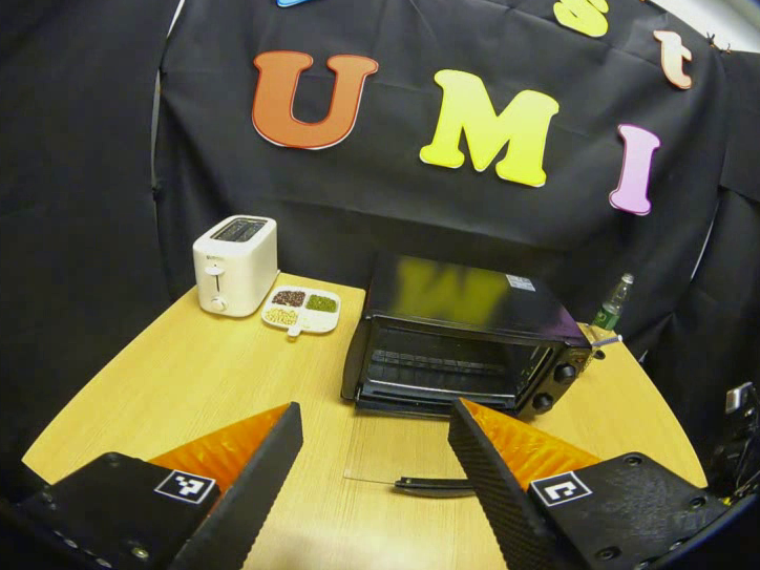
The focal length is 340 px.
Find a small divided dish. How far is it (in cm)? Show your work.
Pixel: (300, 310)
Edge pixels: (265, 306), (338, 318)
Size in pixels = sqrt((338 - 265)^2 + (318 - 306)^2) = 74 px
Physical size: about 14.5 cm
Distance = focal length * physical size / size in pixels = 340 * 14.5 / 74 = 66.6 cm
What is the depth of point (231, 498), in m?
0.07
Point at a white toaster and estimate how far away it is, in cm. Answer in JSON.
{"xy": [235, 247], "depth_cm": 54.5}
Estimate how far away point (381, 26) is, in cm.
61.5
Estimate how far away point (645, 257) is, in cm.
76.3
